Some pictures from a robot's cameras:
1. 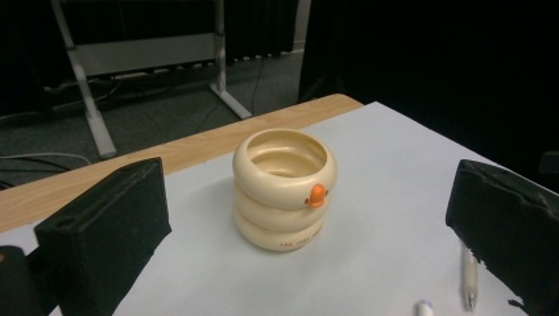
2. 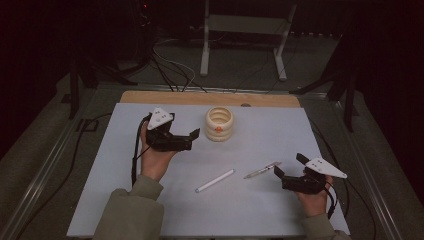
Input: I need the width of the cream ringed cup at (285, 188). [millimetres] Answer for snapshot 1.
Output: 93 mm, roughly.
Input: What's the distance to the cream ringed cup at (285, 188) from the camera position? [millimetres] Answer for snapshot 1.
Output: Roughly 248 mm.
